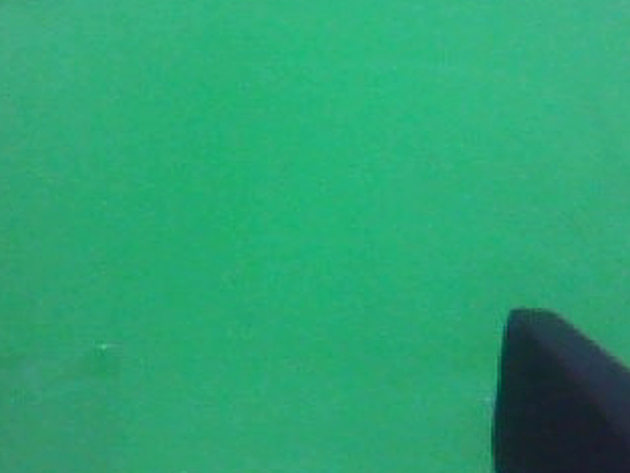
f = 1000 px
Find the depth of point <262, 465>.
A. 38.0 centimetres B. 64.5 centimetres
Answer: A.
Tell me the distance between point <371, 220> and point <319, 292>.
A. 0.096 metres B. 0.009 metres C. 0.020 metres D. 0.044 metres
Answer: D.
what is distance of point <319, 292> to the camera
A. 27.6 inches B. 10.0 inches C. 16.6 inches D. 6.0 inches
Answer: C.
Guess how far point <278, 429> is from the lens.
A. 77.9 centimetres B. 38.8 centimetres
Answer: B.
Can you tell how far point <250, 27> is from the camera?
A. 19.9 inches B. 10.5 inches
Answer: A.
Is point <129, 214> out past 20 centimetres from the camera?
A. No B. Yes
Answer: B.
